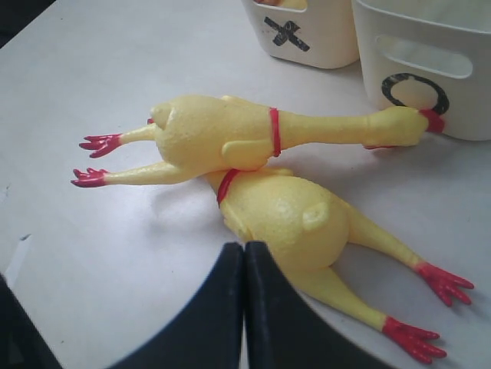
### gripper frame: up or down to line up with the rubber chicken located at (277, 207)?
Move down.

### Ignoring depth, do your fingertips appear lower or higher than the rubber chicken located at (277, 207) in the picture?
The fingertips are lower in the picture.

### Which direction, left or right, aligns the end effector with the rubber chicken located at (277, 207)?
Pretty sure it's right.

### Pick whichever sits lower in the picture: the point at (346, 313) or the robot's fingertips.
In the picture, the point at (346, 313) appears lower than the robot's fingertips.

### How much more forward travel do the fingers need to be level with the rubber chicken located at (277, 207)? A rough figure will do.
About 7 inches, forward only.

